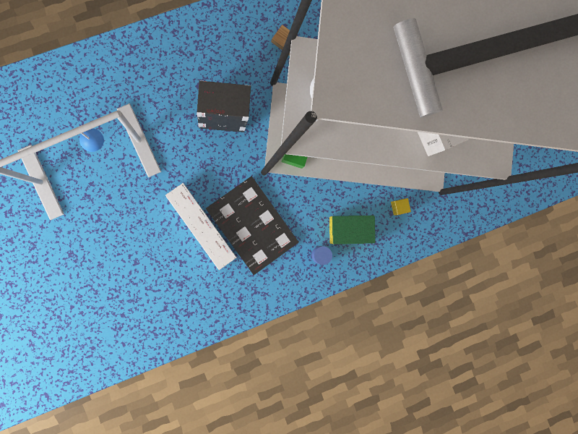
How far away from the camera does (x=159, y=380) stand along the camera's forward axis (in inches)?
75.16

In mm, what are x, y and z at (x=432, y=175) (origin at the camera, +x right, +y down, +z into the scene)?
(326, -94, 1388)

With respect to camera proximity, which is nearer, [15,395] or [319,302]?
[15,395]

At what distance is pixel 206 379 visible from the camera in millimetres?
1927

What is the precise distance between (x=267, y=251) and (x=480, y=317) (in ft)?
3.355

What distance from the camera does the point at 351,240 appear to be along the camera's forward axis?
1329mm

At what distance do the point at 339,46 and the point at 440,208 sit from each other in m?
0.762

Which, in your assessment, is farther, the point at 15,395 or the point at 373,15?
the point at 15,395

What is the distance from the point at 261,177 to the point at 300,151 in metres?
0.330

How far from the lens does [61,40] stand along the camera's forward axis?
189.9 centimetres

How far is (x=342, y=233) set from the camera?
1.327m

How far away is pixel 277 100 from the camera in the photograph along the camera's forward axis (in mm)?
1348

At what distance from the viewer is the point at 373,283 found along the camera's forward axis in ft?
6.571

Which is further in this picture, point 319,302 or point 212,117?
point 319,302

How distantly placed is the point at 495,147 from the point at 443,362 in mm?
1138

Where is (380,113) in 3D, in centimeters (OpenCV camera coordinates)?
(10.8, -12.2, 71.9)

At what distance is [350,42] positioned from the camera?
71.7cm
